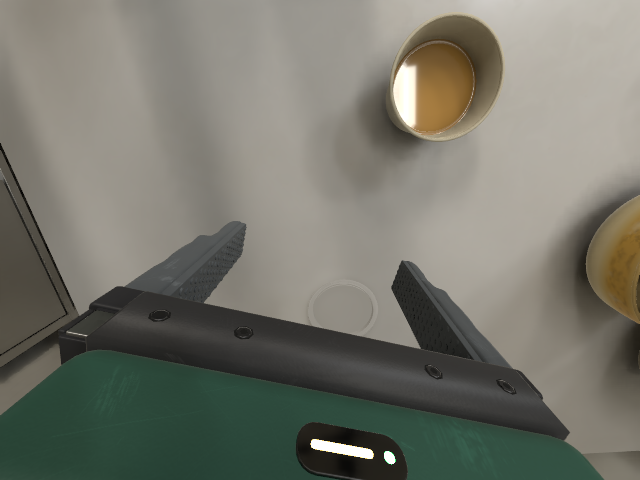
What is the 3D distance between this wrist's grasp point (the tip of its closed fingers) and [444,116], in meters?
0.22

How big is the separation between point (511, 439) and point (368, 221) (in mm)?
317

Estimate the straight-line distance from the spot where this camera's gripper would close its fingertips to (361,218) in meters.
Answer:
0.19

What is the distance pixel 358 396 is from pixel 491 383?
0.130ft

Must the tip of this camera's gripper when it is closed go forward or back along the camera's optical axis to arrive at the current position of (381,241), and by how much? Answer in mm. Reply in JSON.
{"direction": "forward", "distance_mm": 186}

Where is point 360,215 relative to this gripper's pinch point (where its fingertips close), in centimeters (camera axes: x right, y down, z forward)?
(5.5, -4.6, 17.5)

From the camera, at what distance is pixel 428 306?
13.5cm

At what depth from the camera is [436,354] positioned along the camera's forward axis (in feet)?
0.25

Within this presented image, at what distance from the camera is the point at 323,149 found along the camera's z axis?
13.15 inches

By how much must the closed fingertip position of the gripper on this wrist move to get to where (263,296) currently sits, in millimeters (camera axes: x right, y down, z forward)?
(-89, 75, 217)

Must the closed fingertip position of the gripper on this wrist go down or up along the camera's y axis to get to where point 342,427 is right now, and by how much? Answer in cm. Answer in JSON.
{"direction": "down", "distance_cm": 2.2}

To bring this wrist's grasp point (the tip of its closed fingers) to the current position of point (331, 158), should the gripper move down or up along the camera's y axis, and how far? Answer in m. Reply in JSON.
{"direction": "up", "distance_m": 0.118}

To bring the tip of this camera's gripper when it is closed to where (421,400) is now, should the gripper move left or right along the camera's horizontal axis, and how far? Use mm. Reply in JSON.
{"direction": "right", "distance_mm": 22}

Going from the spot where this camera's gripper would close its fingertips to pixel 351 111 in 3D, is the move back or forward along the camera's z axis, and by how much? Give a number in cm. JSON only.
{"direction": "forward", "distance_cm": 13.4}

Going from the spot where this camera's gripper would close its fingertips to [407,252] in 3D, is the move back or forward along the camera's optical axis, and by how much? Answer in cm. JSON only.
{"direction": "forward", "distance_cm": 19.1}

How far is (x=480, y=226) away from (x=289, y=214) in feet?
0.88

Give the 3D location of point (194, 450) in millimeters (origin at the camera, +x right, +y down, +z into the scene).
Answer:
(-19, 32, 39)

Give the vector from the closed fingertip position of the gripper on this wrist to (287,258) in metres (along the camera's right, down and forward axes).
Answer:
(-0.049, 0.015, 0.197)

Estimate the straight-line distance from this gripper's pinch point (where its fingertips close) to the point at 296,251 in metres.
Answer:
0.20

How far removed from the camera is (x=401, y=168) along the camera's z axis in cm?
34.0
